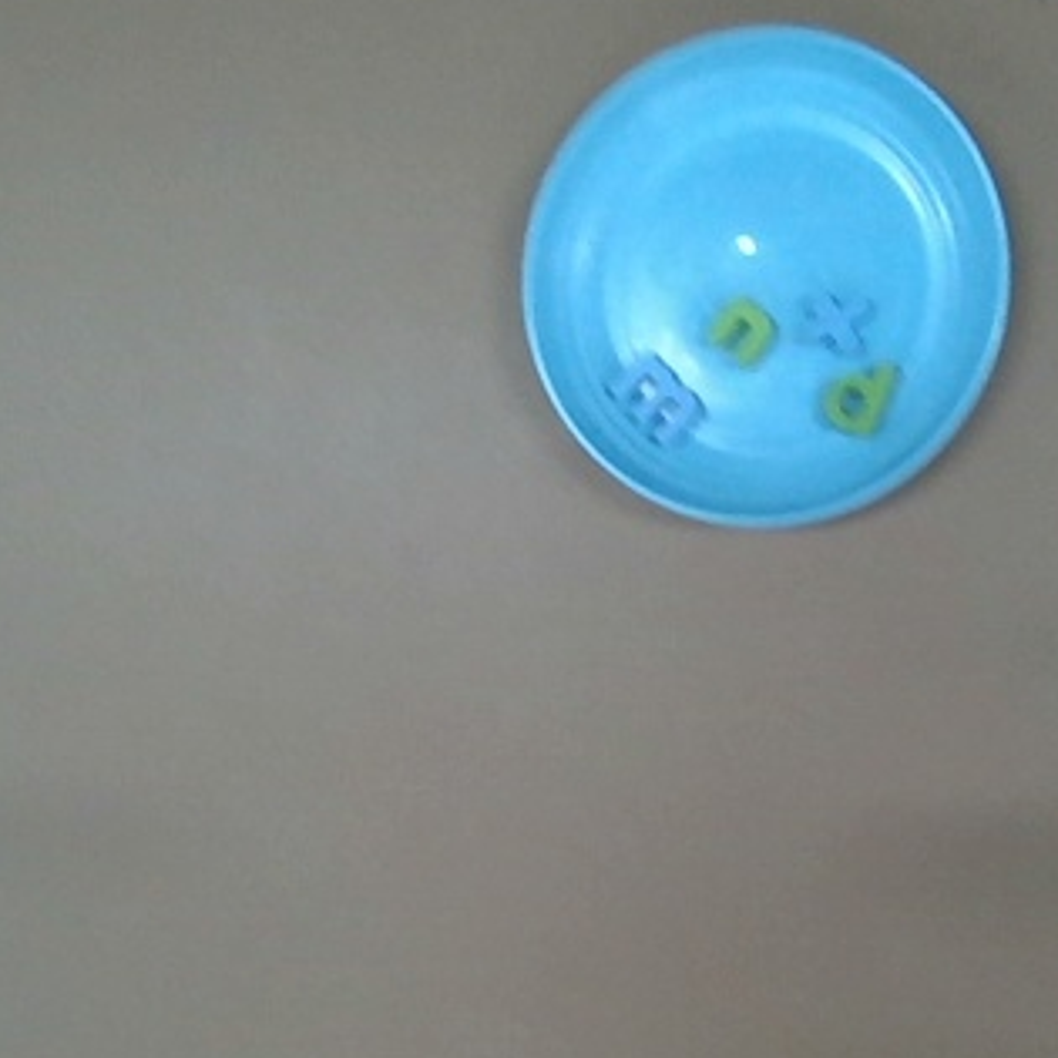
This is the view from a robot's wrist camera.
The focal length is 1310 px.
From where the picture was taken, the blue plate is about 55.4 cm away.
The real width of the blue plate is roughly 19.9 cm.
